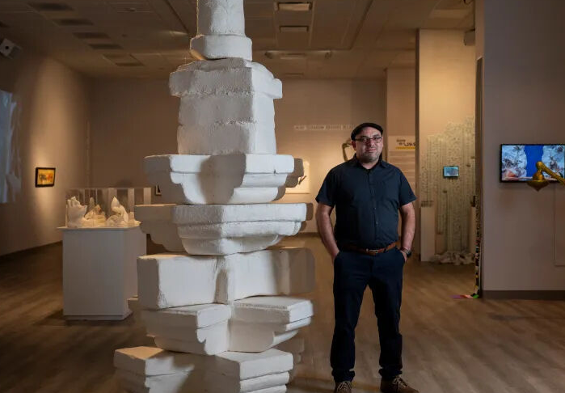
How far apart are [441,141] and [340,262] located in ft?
28.0

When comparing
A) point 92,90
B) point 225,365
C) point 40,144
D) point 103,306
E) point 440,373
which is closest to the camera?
point 225,365

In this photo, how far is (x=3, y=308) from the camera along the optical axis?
7930 mm

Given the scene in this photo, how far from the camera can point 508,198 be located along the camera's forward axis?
27.9ft

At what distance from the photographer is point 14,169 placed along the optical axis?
1381cm

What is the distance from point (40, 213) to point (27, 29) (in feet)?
13.5

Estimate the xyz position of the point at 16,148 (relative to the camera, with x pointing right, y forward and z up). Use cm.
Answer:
(-523, 1392, 95)

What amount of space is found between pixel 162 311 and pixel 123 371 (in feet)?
1.72

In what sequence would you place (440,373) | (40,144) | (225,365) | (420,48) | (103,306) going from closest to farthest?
(225,365), (440,373), (103,306), (420,48), (40,144)

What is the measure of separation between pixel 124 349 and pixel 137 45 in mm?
10468

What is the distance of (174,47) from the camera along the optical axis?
561 inches

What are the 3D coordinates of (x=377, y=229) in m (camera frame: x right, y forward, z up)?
(0.59, 4.39, -0.20)

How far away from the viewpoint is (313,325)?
7.01 m

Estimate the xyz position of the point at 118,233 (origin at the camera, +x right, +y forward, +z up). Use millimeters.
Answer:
(-1713, 7392, -384)

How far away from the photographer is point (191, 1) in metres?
10.6

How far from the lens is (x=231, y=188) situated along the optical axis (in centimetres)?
450

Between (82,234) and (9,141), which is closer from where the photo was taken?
(82,234)

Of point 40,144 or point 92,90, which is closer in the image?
point 40,144

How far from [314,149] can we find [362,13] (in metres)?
7.44

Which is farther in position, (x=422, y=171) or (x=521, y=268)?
(x=422, y=171)

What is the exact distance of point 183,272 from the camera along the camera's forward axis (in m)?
4.48

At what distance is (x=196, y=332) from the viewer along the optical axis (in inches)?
171

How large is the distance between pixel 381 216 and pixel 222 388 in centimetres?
146
